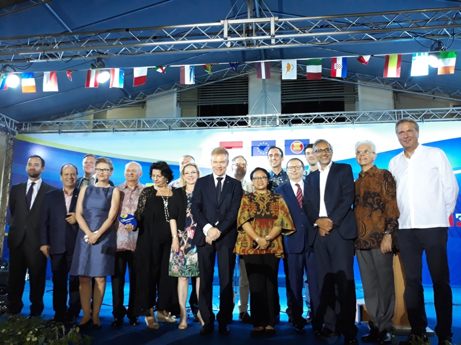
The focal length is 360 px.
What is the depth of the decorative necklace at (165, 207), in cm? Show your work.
Edges: (159, 188), (168, 221)
Actual size ≈ 36.8 cm
Size in pixels = √((168 − 159)² + (221 − 188)²) = 34 px
Depth = focal length × actual size ÷ size in pixels = 360 × 36.8 ÷ 34 = 389.6 cm
